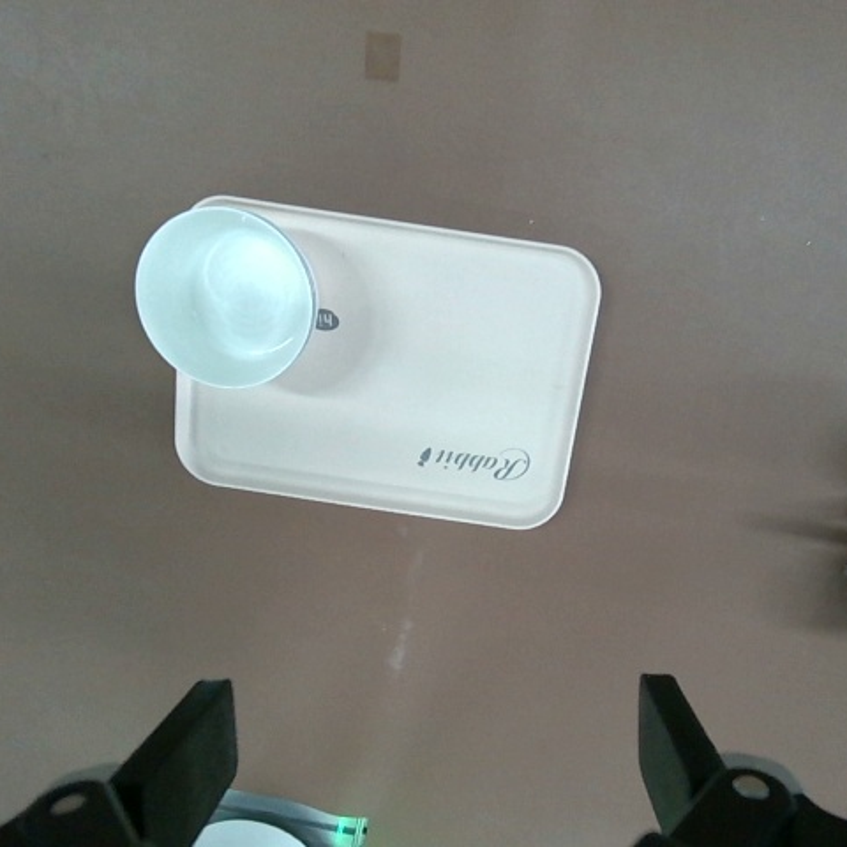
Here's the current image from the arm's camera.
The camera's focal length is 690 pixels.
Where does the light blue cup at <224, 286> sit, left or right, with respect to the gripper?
left
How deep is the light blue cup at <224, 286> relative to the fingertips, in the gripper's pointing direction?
around 13.4 in
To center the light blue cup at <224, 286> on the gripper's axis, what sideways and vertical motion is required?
7.0 in left, then 5.4 in up
